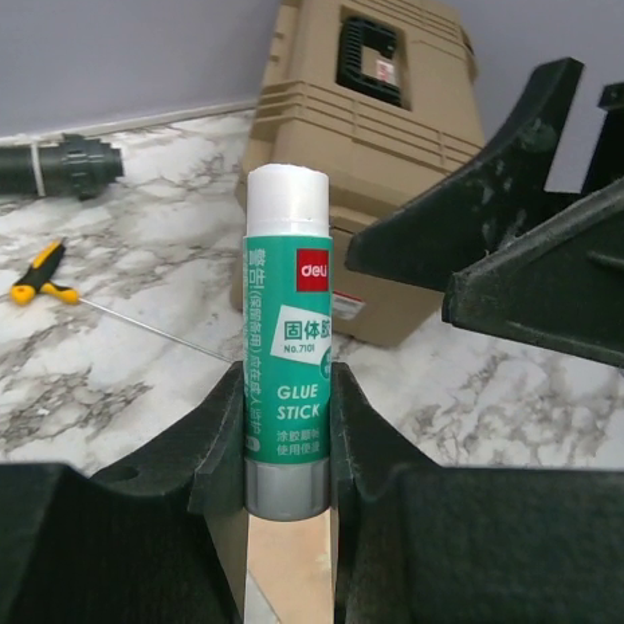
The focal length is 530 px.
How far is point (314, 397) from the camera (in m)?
0.11
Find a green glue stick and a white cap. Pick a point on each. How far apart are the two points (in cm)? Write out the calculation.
Green glue stick: at (287, 242), depth ≈ 10.7 cm
White cap: at (287, 195), depth ≈ 10.8 cm
Difference across the image ≈ 1.0 cm
Depth difference = 10.8 − 10.7 = 0.1 cm
Total distance = √(difference across the image² + depth difference²) = √(1.0² + 0.1²) = 1.0 cm
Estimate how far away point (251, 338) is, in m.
0.11
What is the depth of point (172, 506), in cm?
6.3
